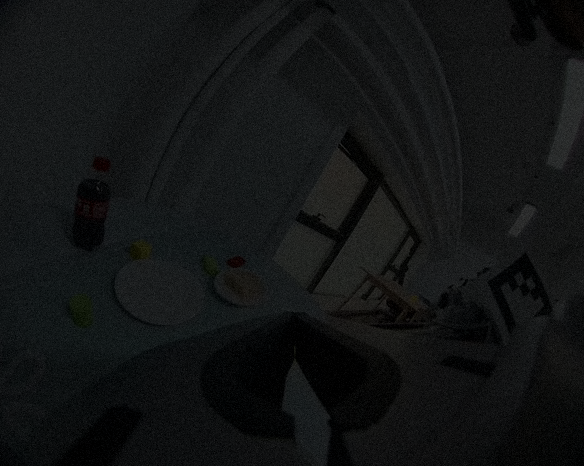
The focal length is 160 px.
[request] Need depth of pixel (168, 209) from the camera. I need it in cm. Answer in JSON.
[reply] {"result_cm": 51}
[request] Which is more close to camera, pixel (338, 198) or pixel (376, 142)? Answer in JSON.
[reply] {"result": "pixel (376, 142)"}
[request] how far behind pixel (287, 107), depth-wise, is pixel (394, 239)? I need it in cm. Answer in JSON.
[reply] {"result_cm": 187}
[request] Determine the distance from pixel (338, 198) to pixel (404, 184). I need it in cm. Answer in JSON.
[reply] {"result_cm": 77}
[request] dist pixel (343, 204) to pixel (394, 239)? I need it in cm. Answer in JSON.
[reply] {"result_cm": 160}
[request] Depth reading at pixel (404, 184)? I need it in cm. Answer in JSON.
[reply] {"result_cm": 159}
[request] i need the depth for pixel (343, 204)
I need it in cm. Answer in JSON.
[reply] {"result_cm": 174}
